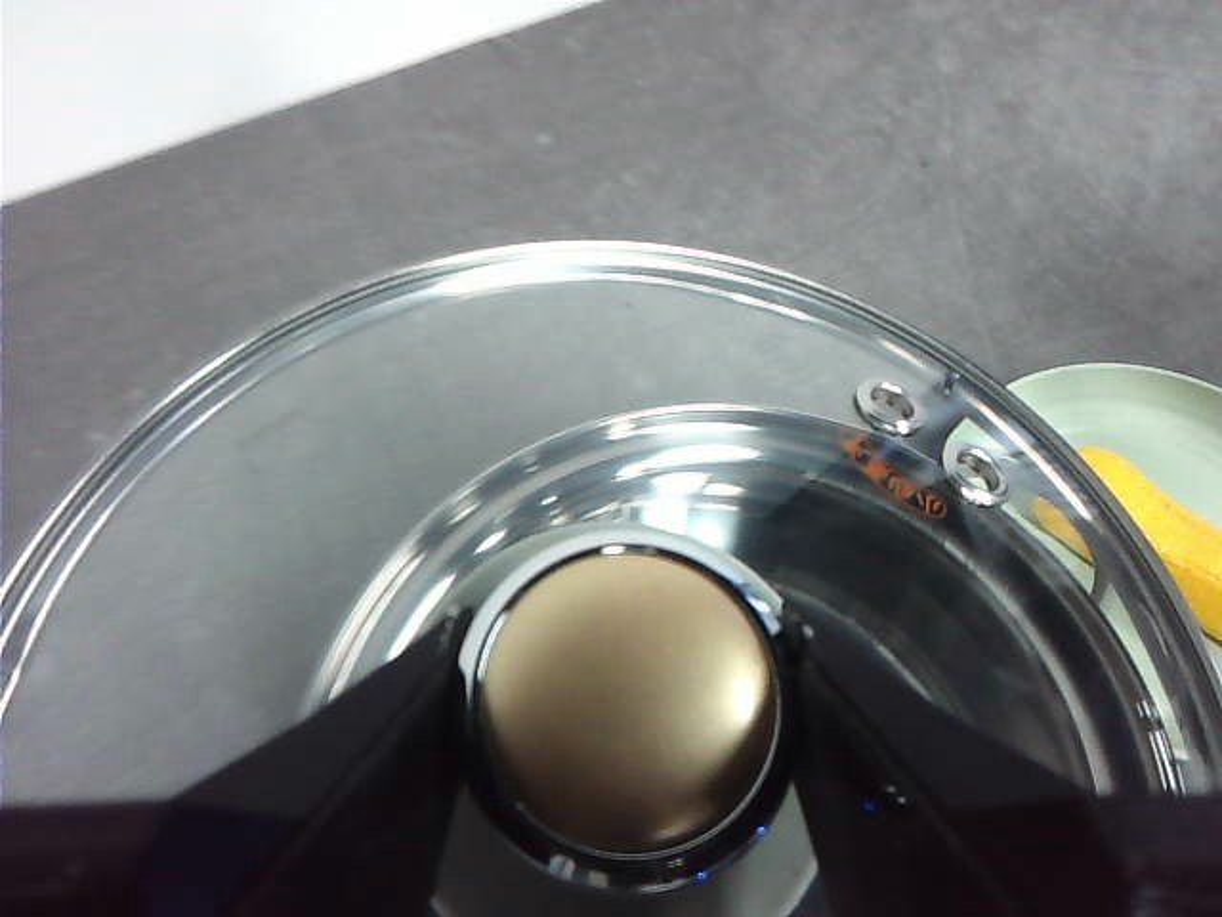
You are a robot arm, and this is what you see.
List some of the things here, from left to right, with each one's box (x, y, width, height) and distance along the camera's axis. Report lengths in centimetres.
- green plate: [1010, 363, 212, 162]; 44.9 cm
- yellow banana: [1033, 445, 189, 195]; 37.8 cm

